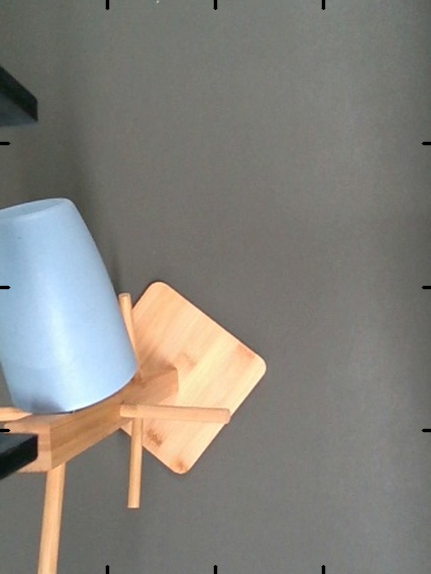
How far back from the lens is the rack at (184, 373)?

Around 0.573 meters.

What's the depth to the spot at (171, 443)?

Around 0.566 meters.

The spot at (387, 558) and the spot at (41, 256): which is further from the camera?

The spot at (387, 558).

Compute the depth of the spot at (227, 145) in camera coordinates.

Around 0.596 meters.

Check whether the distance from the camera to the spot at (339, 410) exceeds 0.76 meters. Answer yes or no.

No.

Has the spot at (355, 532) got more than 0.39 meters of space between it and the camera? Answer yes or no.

Yes.

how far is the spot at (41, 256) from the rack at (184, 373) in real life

Around 0.333 meters.

